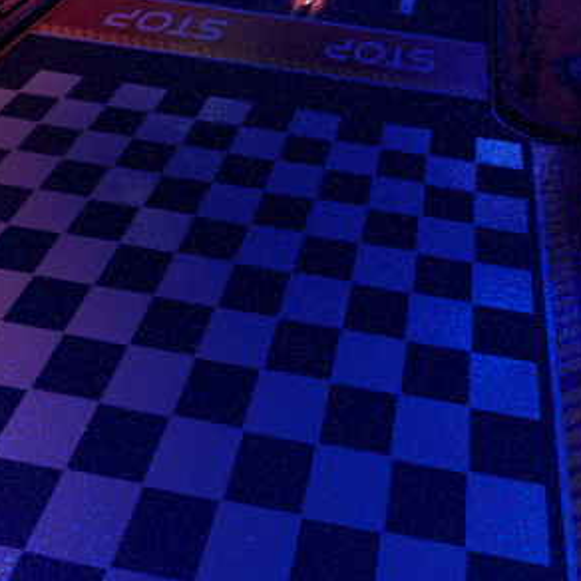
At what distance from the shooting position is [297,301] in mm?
9314

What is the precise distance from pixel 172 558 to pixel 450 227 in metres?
6.55

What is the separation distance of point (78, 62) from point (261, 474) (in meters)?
10.4

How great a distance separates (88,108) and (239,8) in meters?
5.54

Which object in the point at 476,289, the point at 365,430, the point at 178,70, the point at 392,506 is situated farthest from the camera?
the point at 178,70

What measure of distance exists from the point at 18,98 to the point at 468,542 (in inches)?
449

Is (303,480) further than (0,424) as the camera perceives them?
No

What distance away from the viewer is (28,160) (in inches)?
452

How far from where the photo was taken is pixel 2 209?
10572 mm

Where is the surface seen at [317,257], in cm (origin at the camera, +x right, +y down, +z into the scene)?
(46, -53, 993)

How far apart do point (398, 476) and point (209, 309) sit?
3.52 metres

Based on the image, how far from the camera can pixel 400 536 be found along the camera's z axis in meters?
7.01

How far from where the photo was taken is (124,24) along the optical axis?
1516cm

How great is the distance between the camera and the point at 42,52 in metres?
14.1

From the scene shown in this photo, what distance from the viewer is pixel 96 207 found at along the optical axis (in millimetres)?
10644

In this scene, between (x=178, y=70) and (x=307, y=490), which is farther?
(x=178, y=70)

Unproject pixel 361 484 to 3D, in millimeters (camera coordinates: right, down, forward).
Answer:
(847, 2227, 7417)

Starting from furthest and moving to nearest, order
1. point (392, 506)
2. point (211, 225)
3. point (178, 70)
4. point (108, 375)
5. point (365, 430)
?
1. point (178, 70)
2. point (211, 225)
3. point (108, 375)
4. point (365, 430)
5. point (392, 506)

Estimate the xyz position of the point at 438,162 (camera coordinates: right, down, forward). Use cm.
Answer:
(283, -244, 1172)

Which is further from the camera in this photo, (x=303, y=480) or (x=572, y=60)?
(x=572, y=60)

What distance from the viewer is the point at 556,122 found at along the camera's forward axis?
12414 mm

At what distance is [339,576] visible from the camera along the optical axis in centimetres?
674

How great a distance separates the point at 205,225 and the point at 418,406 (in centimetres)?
454
